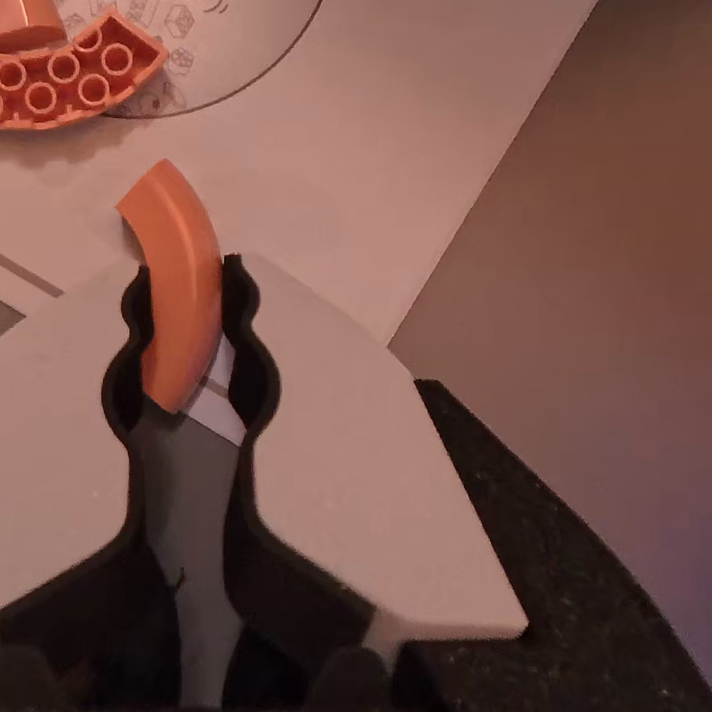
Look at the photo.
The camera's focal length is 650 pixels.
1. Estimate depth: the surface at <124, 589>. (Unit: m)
About 0.07m from the camera.
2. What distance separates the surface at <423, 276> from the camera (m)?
Roughly 0.15m.
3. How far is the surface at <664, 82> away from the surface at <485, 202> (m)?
I'd say 0.05m.
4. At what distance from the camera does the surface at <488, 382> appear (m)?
Roughly 0.16m from the viewpoint.
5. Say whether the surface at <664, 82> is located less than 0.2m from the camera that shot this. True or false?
True
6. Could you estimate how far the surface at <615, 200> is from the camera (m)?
The depth is 0.16m.
